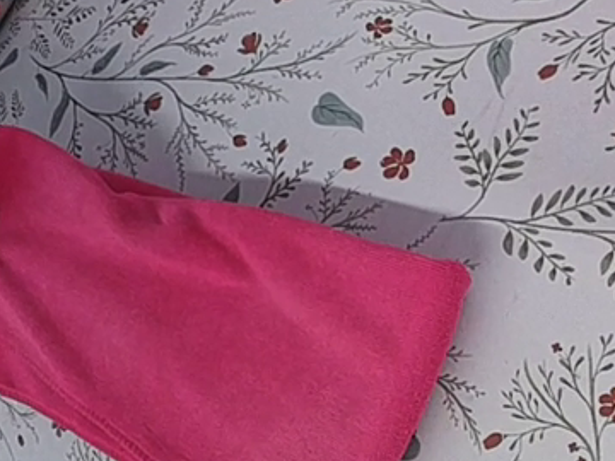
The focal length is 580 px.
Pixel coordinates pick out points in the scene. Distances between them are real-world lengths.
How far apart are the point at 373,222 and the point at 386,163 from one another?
3.0 centimetres

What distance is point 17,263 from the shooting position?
0.303 metres

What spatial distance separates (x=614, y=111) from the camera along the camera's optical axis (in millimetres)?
229

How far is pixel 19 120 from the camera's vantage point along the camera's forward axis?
16.87 inches

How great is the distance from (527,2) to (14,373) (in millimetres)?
355

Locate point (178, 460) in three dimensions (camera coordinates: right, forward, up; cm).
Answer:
(-6.1, 25.7, -10.9)

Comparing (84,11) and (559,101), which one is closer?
(559,101)

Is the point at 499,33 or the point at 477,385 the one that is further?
the point at 499,33

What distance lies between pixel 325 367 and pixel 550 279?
0.100 m

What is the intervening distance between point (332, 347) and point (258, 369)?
38 mm

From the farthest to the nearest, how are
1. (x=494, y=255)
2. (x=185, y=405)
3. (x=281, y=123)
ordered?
(x=281, y=123) > (x=185, y=405) > (x=494, y=255)

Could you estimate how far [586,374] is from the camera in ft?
0.674

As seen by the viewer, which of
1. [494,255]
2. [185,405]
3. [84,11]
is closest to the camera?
[494,255]

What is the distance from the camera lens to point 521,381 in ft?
0.709

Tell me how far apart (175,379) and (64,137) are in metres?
0.217

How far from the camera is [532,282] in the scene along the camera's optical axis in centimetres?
22.6

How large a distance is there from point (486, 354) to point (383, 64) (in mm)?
151

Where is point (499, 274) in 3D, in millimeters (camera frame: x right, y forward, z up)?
(80, 233, -17)

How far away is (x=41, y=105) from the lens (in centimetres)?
41.9

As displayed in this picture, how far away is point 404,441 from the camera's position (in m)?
0.217

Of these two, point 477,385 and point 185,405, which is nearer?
point 477,385

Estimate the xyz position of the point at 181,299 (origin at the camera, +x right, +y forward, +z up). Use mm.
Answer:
(-60, 275, -33)

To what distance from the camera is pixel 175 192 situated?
31.8 centimetres
